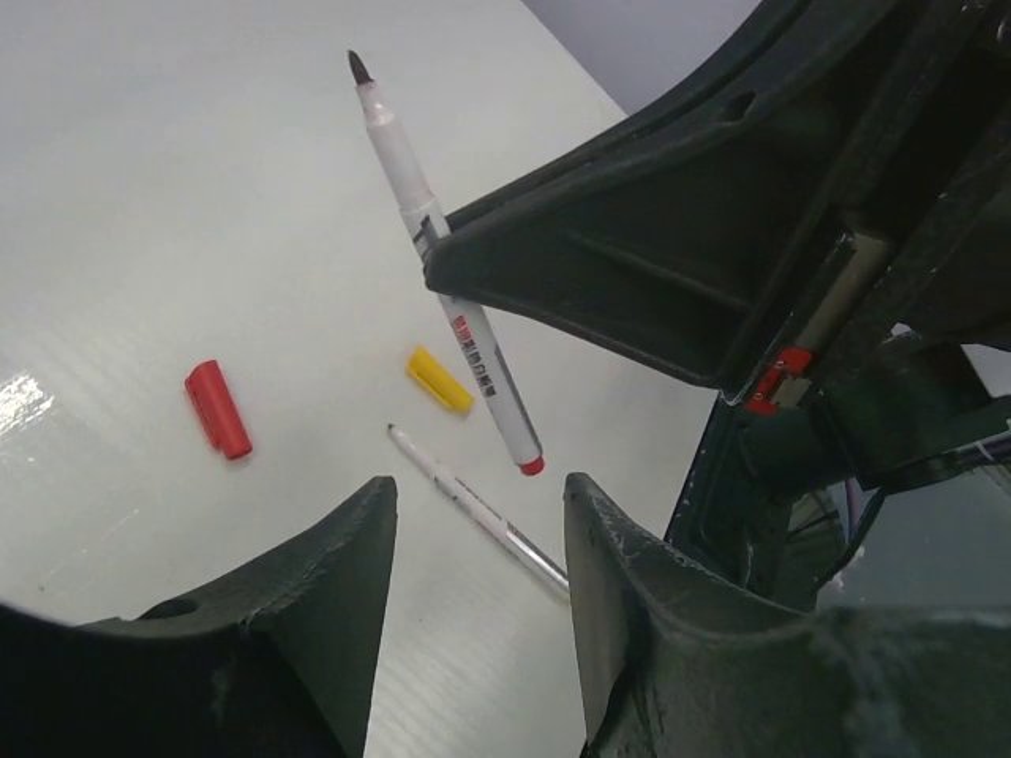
If a vertical line swept across the image from right to left, which would it hit last: the yellow cap near column 427, row 371 or the red cap near column 209, row 394? Answer in JSON.

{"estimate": "the red cap"}

Is the yellow cap near column 427, row 371's center x pixel coordinate less than the red cap near column 209, row 394's? Answer in JSON.

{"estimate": "no"}

